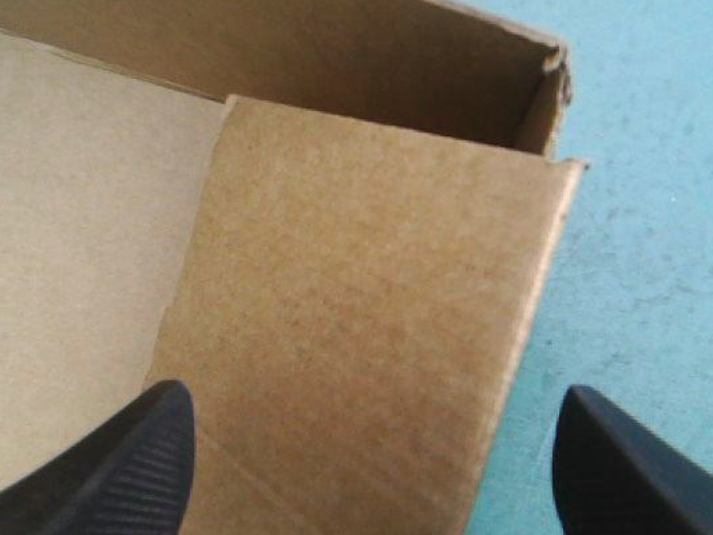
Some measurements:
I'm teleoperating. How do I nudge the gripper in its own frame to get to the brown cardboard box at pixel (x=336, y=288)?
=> left: 7 mm, up: 20 mm, forward: 19 mm
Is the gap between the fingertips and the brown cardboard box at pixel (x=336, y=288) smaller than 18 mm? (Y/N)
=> N
